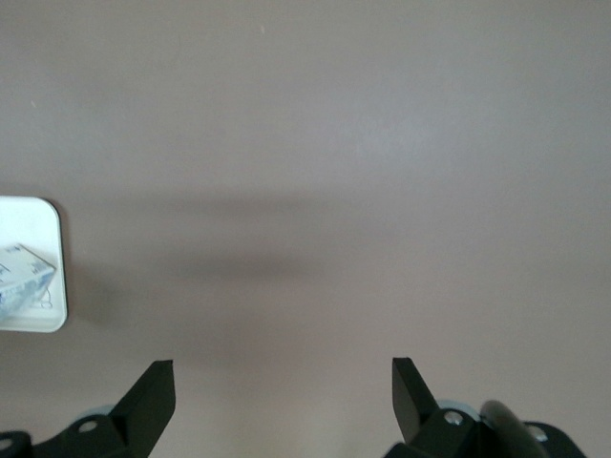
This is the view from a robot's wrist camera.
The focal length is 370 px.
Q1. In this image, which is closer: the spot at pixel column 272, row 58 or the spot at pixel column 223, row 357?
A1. The spot at pixel column 272, row 58.

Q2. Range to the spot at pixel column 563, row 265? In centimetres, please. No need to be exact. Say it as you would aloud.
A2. Fifty-four centimetres.

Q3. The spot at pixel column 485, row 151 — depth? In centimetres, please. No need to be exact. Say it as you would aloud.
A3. Fifty-one centimetres.

